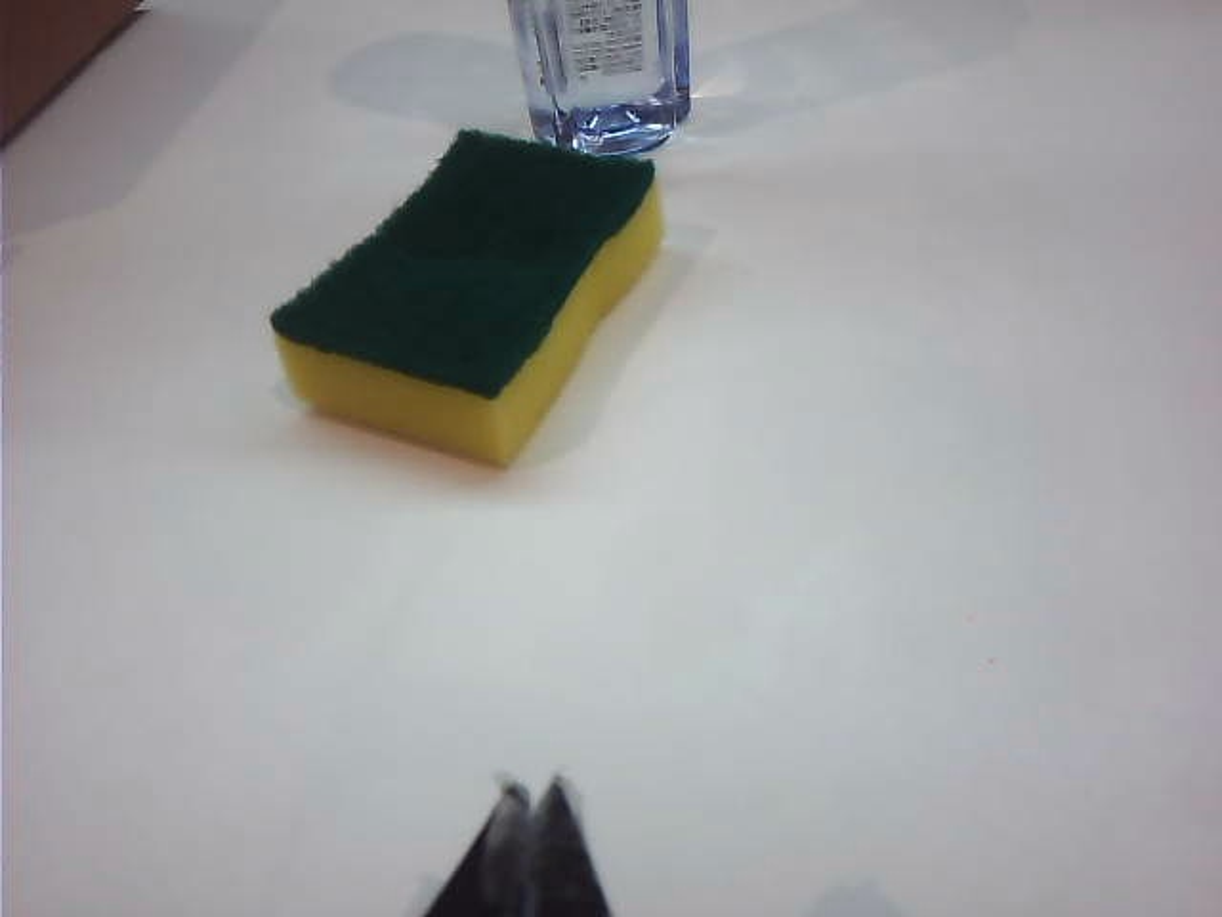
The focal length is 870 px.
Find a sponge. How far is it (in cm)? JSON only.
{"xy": [474, 287], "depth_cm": 23.5}
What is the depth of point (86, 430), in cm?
25.2
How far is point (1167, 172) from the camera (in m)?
0.282
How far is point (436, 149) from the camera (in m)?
0.337
